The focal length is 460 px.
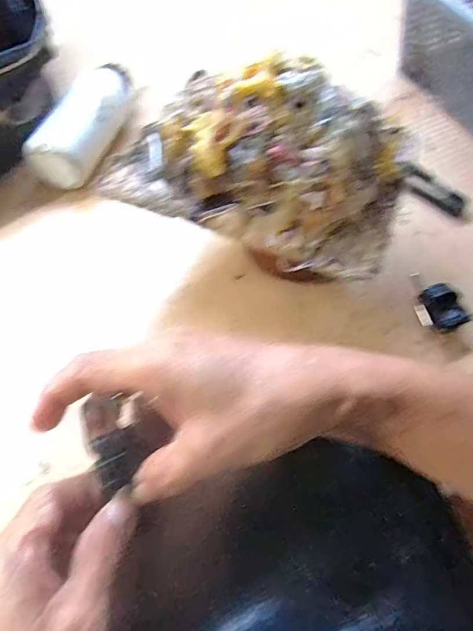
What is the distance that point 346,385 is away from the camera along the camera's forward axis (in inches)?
6.93

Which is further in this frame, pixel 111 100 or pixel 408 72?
pixel 408 72

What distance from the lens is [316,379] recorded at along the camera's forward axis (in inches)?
6.90

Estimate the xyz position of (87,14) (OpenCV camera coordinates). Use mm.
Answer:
(-158, -319, 482)

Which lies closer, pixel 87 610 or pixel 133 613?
pixel 87 610

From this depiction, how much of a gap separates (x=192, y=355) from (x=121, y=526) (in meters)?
0.081

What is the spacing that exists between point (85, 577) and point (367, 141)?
9.11 inches

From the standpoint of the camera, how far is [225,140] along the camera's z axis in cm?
22.4

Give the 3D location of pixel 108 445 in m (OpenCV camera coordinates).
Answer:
(-0.057, 0.058, 0.204)

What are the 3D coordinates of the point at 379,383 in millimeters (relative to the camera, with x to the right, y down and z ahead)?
(56, 27, 180)

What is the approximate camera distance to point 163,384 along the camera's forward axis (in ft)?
0.580

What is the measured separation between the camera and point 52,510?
0.187 m

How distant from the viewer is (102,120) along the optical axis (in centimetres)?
34.6

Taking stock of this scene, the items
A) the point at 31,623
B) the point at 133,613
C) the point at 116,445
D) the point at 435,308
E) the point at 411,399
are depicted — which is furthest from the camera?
the point at 435,308

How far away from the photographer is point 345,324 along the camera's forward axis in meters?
0.306

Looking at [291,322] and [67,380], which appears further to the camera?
[291,322]

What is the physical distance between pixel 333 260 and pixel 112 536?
0.166 m

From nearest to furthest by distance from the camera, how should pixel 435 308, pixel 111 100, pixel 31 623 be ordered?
pixel 31 623 < pixel 435 308 < pixel 111 100

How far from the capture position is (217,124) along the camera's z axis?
0.223 meters

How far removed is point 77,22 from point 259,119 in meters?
0.369

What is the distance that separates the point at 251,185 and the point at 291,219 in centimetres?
2.7

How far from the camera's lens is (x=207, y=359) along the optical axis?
0.176 m

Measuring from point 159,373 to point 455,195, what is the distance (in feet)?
0.938
